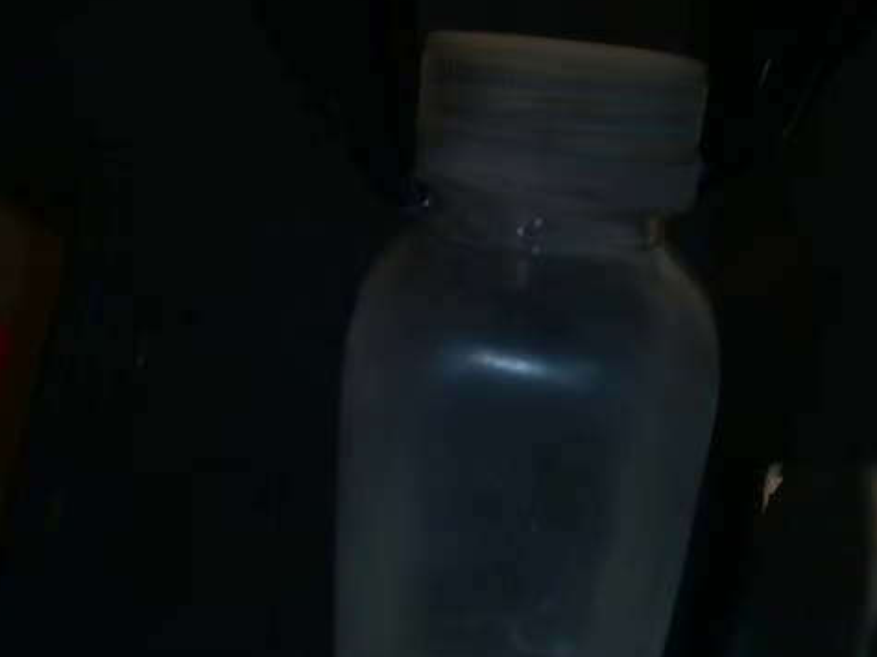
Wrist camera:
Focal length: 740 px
Quick check: width of the white cap at x=575, y=126? A rough figure will do.
17 mm

Range to the bottle?
1: 91 mm
2: 64 mm
1

How long would the white cap at x=575, y=126 be if I held it up to a ruler?
1: 31 mm
2: 15 mm
1

Let me check the distance from the white cap at x=575, y=126 to the bottle at x=530, y=366.
1: 8 mm
2: 15 mm
3: 30 mm
3

